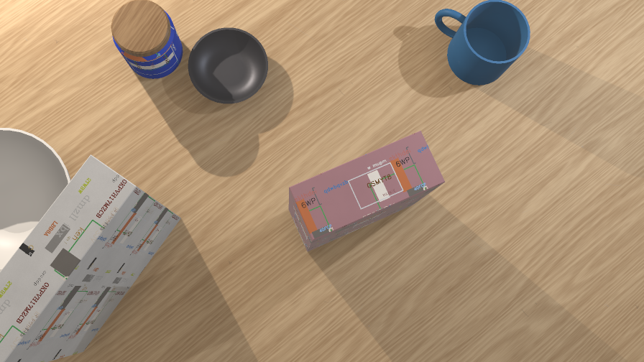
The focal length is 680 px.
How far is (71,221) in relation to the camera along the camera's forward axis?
63.1cm

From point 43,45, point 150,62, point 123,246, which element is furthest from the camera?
point 43,45

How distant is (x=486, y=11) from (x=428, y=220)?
29.4 centimetres

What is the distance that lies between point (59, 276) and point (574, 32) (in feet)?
2.52

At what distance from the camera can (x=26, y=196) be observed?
2.947 ft

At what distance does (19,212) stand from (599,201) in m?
0.79

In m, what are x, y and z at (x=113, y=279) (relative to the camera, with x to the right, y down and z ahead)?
(-0.241, 0.114, 0.780)

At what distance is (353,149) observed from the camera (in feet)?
3.07

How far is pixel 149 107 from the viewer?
93.1 centimetres

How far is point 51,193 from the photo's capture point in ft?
2.95

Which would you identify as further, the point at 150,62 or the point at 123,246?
the point at 150,62

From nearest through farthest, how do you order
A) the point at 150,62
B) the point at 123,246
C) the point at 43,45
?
the point at 123,246, the point at 150,62, the point at 43,45

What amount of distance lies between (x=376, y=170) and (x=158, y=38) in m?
0.33

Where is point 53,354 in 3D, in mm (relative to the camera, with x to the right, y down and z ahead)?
(-296, 192, 746)

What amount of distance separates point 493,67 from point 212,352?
523 mm

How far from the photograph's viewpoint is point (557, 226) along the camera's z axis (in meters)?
0.93

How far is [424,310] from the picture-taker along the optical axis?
35.57 inches

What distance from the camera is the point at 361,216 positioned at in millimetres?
721

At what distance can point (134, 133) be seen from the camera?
92.4 cm

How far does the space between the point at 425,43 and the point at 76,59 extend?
0.49m

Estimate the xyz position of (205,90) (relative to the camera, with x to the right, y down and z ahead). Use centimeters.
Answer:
(-16.0, -12.3, 92.3)
